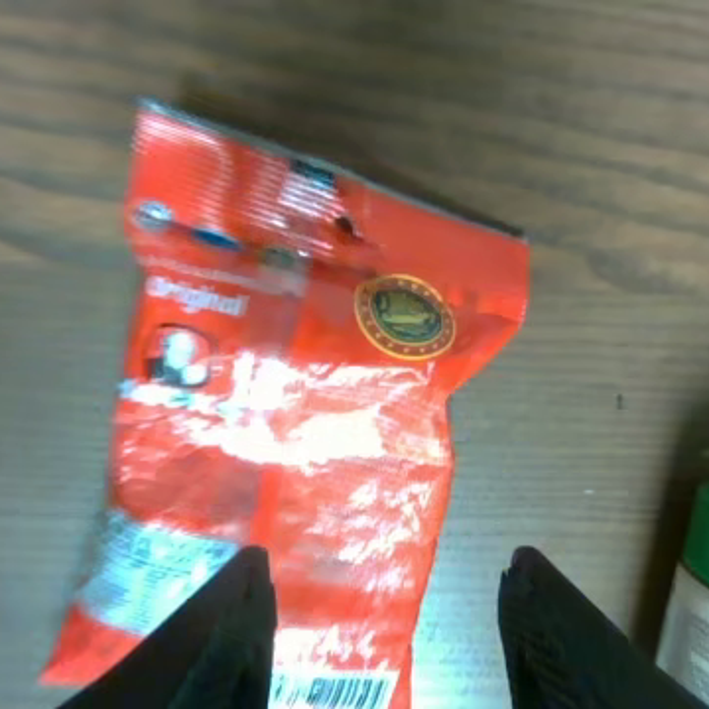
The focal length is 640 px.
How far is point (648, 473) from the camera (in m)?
0.216
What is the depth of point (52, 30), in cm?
17.8
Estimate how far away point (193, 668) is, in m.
0.062
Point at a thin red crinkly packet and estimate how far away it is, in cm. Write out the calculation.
Pixel: (333, 296)
Endpoints: (118, 396), (452, 453)
Apparent span = √((452 − 118)² + (453 − 396)²) = 339 px
Actual span ≈ 9.0 cm
Depth = focal length × actual span ÷ apparent span = 640 × 9.0 ÷ 339 = 17.0 cm
